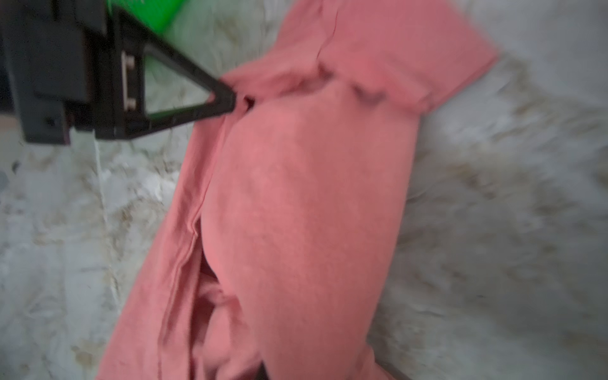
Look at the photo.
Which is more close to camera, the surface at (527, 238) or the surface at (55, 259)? The surface at (527, 238)
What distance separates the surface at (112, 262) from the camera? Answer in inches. 10.1 inches
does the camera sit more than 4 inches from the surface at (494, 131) Yes
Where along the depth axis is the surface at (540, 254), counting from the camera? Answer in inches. 5.4 inches
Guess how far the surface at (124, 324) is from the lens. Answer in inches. 6.3 inches
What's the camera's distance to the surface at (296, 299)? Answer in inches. 4.2 inches
